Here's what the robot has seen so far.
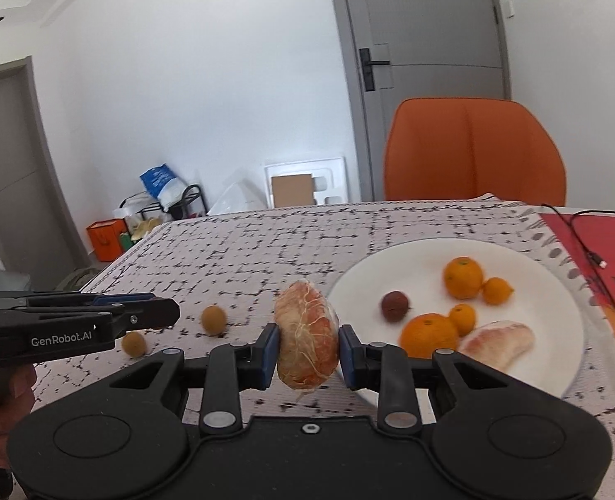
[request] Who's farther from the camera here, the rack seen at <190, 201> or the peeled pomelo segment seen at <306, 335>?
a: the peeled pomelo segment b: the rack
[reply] b: the rack
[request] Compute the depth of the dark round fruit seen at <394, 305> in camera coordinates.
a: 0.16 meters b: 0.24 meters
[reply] b: 0.24 meters
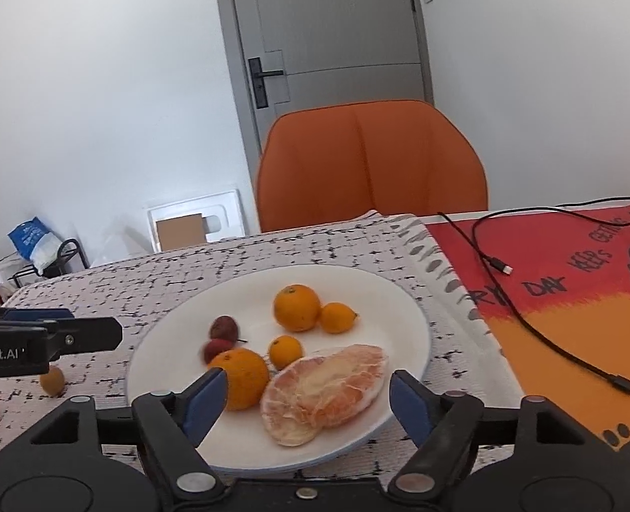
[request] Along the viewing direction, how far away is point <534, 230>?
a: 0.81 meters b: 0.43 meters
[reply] b: 0.43 meters
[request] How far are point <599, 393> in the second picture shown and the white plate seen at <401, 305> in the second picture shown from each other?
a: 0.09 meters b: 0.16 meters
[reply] b: 0.16 meters
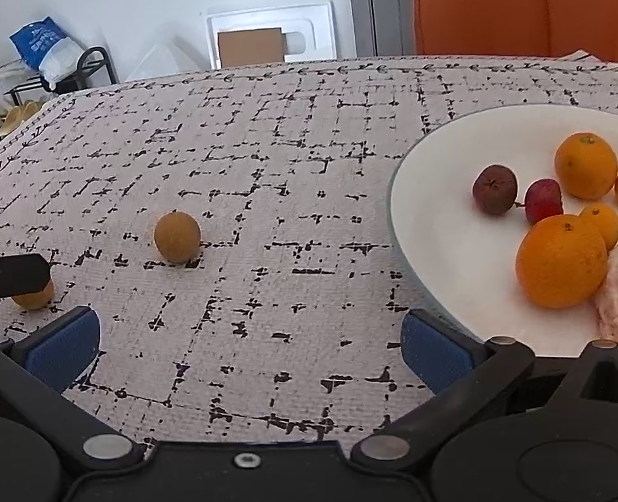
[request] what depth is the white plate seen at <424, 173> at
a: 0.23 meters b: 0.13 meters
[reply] a: 0.23 meters
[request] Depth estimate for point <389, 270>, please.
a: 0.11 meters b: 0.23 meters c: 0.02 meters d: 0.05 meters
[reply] b: 0.23 meters
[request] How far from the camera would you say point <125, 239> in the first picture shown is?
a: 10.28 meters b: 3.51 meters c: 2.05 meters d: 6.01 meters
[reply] c: 2.05 meters
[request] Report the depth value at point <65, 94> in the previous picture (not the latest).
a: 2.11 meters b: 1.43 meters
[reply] b: 1.43 meters
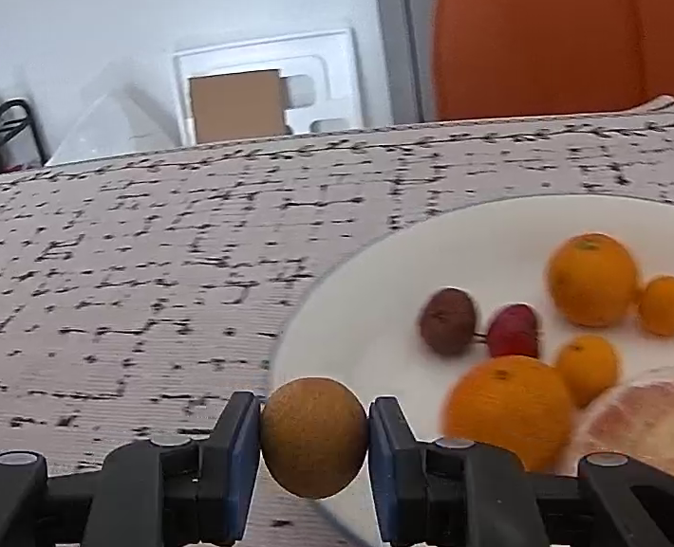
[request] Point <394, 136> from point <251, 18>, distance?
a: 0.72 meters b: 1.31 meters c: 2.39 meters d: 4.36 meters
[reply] b: 1.31 meters
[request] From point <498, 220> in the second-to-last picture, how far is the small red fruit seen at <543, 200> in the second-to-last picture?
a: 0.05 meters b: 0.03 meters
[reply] b: 0.03 meters
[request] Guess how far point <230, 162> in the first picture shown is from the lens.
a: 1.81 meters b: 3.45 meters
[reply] a: 1.81 meters
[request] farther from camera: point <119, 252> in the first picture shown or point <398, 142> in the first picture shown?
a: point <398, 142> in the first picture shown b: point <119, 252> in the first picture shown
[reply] b: point <119, 252> in the first picture shown
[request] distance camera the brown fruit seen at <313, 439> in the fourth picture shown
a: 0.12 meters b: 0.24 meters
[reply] a: 0.12 meters
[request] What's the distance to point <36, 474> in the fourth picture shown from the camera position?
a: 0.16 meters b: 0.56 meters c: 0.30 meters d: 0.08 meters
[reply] d: 0.08 meters
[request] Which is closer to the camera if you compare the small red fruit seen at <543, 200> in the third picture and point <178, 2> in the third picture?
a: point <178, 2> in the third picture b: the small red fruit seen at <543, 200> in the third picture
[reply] b: the small red fruit seen at <543, 200> in the third picture
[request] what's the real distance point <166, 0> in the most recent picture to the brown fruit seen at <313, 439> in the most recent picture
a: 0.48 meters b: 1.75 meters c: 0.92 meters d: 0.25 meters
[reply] b: 1.75 meters
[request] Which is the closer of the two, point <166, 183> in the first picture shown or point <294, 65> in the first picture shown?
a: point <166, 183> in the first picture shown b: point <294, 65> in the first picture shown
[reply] b: point <294, 65> in the first picture shown
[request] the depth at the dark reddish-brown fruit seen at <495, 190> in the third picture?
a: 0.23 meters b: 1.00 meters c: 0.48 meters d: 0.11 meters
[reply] a: 0.23 meters
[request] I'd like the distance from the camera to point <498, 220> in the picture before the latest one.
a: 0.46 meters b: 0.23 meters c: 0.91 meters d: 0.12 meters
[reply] b: 0.23 meters
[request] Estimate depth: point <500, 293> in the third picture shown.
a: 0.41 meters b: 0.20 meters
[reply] b: 0.20 meters
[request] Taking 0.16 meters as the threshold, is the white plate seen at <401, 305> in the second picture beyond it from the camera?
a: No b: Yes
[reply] b: Yes
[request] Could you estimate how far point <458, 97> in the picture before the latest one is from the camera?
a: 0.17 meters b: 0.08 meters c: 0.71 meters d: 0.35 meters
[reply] d: 0.35 meters
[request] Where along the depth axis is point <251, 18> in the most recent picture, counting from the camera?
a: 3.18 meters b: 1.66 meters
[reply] b: 1.66 meters
